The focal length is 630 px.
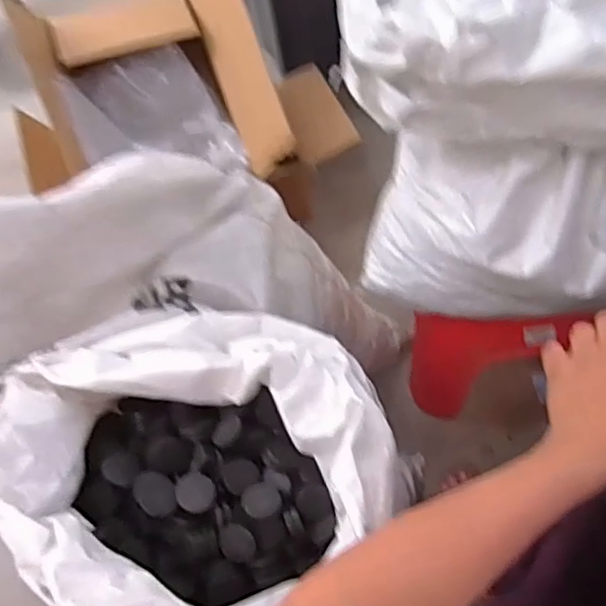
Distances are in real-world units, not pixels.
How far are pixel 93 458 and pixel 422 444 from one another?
511mm

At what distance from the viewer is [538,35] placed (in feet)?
1.777

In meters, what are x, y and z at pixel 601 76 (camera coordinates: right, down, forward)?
(0.248, -0.184, 0.518)

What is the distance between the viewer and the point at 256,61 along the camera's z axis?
1104 mm

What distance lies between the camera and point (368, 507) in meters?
0.481

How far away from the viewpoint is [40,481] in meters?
0.559

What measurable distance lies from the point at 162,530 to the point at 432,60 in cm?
47.5

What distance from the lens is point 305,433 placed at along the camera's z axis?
55.6cm

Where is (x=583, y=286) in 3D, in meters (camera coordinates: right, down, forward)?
(0.308, -0.016, 0.661)

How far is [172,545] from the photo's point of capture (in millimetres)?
559

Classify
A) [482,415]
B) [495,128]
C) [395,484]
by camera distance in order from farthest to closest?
[482,415] → [495,128] → [395,484]

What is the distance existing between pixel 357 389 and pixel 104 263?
0.368m

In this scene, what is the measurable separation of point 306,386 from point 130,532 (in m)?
0.203

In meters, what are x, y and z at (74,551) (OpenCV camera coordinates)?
(-0.166, 0.187, 0.478)

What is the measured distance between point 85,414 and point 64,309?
0.632 feet

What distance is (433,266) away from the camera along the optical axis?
28.99 inches

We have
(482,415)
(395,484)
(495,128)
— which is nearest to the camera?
(395,484)

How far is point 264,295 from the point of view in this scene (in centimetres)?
77.0

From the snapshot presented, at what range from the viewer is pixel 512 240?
0.658 meters

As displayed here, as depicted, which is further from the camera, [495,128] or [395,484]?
[495,128]

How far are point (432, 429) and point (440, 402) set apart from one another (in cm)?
4.6

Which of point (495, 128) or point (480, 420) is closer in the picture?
point (495, 128)
